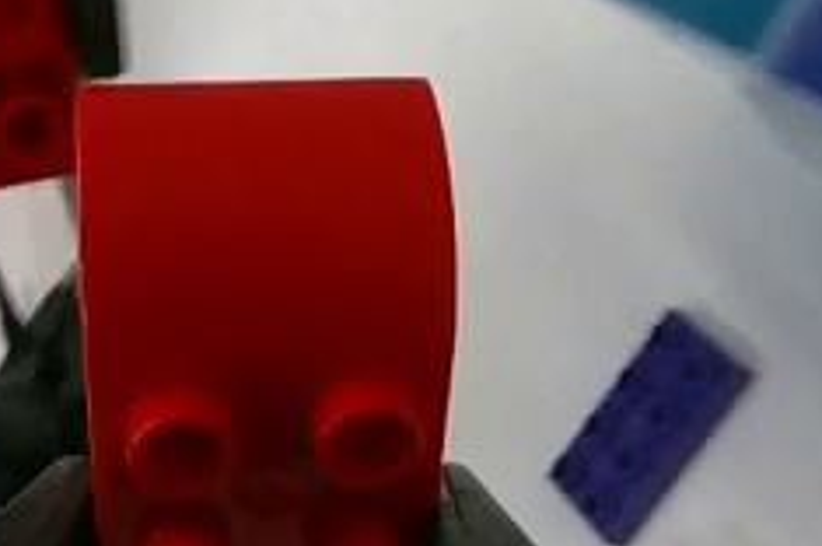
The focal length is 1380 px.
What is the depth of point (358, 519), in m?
0.13
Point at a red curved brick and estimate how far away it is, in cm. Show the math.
Position in the image: (260, 362)
Endpoints: (86, 369), (453, 357)
Apparent span = √((453 - 86)² + (369 - 357)²) = 367 px
True span ≈ 3.2 cm
Depth = focal length × true span / apparent span = 1380 × 3.2 / 367 = 12.0 cm
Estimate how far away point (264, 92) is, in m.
0.12
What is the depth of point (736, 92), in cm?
40.3
